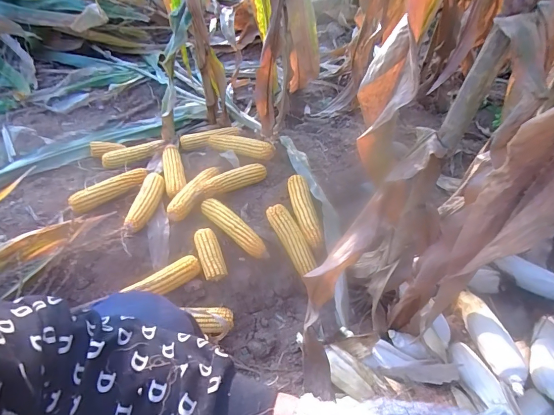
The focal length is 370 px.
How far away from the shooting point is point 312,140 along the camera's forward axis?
3.941 feet

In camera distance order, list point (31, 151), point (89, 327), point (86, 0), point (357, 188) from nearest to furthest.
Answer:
1. point (89, 327)
2. point (357, 188)
3. point (31, 151)
4. point (86, 0)

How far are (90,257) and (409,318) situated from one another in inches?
28.86

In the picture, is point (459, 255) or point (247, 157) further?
point (247, 157)

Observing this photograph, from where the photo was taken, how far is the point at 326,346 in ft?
2.524

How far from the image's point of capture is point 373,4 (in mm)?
1073

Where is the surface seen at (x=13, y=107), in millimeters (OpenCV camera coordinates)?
(-912, -345, 1291)

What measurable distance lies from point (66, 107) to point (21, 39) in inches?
16.33

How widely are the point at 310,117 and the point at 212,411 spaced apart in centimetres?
120.2

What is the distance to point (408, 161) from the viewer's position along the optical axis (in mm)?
521

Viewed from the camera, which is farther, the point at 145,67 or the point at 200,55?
the point at 145,67

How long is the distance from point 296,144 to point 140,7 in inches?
38.27

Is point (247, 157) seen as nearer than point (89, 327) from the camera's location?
No

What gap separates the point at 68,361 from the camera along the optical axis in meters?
0.258

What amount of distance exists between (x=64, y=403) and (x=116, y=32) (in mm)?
1596

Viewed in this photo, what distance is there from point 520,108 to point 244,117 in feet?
3.225

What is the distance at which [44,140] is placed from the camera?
1199 mm

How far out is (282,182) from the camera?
1.060m

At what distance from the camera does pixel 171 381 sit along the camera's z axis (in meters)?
0.265

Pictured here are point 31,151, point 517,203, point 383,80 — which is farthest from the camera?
point 31,151

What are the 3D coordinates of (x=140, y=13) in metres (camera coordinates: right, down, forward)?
(-0.568, -0.804, 1.548)

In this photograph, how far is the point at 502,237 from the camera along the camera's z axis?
0.430 meters

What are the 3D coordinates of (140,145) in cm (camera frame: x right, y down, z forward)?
(-44.4, -20.2, 121.4)
